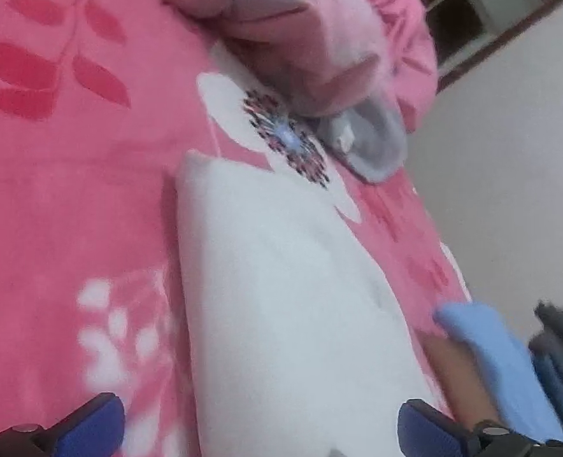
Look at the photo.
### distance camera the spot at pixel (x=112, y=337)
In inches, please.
6.1 in

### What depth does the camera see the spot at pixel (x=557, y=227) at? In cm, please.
147.9 cm

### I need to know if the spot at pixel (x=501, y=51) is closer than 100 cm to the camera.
no

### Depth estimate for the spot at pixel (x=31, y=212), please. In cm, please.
16.0 cm

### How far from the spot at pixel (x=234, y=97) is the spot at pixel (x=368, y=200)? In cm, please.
23.7 cm

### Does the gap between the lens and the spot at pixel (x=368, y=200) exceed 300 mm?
yes

